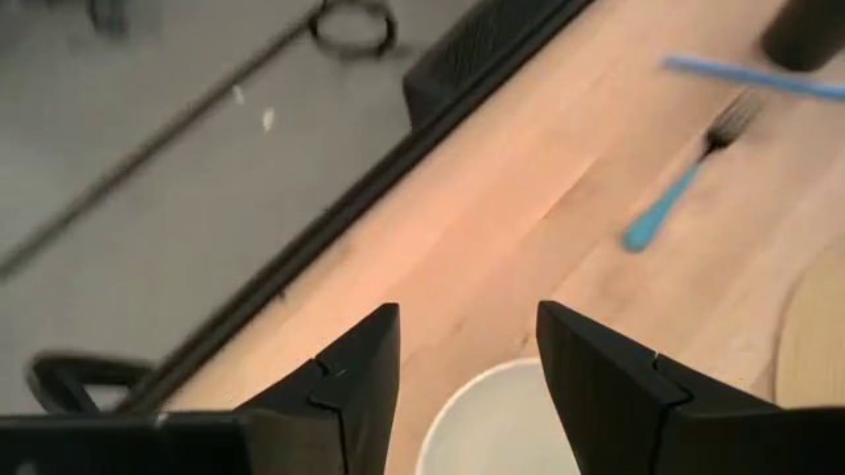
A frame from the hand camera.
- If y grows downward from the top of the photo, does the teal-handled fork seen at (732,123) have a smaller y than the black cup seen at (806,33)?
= no
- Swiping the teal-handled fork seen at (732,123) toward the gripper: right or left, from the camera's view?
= left
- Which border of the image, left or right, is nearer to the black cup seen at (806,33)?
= right
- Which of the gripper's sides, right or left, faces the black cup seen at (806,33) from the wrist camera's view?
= right
